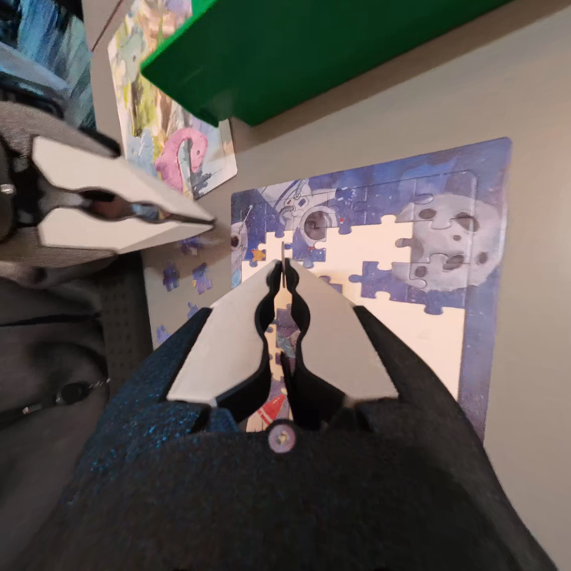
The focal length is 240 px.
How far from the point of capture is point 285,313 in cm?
22.0

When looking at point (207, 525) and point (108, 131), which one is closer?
point (207, 525)

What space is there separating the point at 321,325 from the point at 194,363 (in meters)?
0.044

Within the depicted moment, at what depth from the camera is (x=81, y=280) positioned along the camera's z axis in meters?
0.394

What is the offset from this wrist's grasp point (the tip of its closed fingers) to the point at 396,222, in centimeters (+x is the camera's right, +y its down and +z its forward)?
(7.7, -2.8, 1.2)

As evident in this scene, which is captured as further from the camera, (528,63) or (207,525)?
(528,63)

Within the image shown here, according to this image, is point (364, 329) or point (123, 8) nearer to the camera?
point (364, 329)

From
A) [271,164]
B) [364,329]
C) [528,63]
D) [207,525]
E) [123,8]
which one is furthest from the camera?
[123,8]

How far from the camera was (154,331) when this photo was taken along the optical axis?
352 millimetres

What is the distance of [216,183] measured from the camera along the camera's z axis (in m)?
0.260

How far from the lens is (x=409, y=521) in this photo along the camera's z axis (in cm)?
4.1

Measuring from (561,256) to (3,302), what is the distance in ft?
1.910

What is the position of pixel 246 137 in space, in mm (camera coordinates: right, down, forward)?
(-38, -144, 234)

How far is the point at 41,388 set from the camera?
13.52 inches

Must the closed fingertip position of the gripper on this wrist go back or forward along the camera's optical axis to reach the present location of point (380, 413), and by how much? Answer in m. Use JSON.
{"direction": "back", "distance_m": 0.092}

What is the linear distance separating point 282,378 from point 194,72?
9.51 inches

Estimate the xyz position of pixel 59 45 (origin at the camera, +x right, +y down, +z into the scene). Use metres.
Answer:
(-2.191, -2.329, 2.321)

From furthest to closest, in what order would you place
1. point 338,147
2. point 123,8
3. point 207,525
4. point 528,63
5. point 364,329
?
point 123,8 > point 338,147 > point 528,63 > point 364,329 > point 207,525

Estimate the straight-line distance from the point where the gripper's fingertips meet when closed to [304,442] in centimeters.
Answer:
11.3

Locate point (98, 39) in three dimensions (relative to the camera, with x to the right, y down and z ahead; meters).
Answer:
(-0.305, -0.402, 0.392)

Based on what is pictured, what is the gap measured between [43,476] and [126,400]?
45.3 centimetres

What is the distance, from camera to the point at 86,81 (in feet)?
6.630

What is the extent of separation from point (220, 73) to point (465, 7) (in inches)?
5.58

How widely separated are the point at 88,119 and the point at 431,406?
289.1cm

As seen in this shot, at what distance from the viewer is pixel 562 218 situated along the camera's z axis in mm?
122

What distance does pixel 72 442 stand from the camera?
355 millimetres

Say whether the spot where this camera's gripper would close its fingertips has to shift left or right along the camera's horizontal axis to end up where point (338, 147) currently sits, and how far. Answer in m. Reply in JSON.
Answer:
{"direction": "right", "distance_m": 0.042}
